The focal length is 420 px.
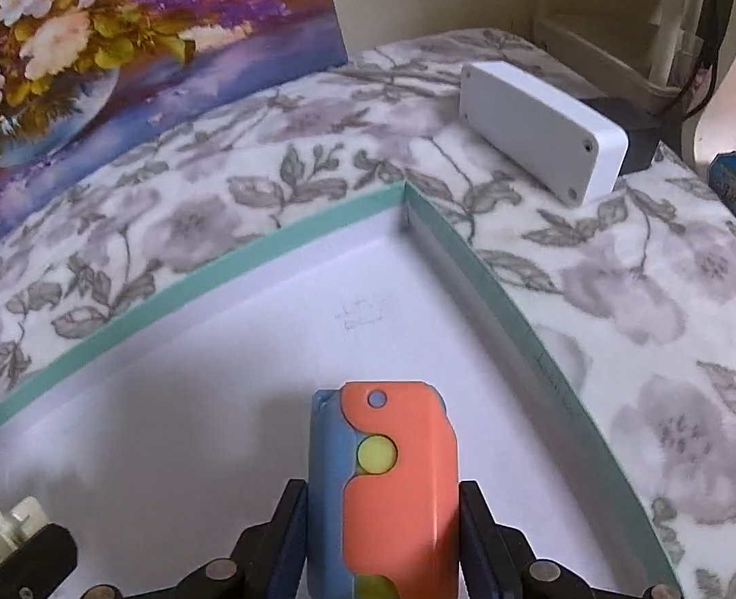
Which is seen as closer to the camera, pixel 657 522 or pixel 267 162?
pixel 657 522

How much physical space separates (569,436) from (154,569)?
178 mm

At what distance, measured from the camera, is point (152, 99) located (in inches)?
12.77

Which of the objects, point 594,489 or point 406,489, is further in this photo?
point 594,489

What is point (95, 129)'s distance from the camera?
320 millimetres

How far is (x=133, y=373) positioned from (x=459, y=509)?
175 millimetres

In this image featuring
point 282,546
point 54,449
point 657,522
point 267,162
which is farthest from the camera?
point 267,162

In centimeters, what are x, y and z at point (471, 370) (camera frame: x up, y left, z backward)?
(-2.8, -4.3, -16.7)

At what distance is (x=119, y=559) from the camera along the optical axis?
0.14m

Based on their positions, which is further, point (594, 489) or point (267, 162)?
point (267, 162)

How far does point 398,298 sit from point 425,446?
9.9 centimetres

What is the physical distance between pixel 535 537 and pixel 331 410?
3.57 inches

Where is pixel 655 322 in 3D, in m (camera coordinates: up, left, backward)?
(-0.004, -0.138, -0.169)

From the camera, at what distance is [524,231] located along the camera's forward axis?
210 millimetres

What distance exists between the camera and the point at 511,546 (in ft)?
0.25

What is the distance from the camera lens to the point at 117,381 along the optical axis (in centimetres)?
19.1

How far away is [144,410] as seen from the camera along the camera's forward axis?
0.18 meters

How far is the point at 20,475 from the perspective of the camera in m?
0.17

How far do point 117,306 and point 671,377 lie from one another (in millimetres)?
302

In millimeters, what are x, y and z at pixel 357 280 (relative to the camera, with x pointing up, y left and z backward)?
(9, 5, -201)

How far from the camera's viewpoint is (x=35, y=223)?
0.33m

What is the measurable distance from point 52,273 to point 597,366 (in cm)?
36.6

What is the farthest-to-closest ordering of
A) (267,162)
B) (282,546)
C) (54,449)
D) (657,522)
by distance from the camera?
1. (267,162)
2. (54,449)
3. (657,522)
4. (282,546)
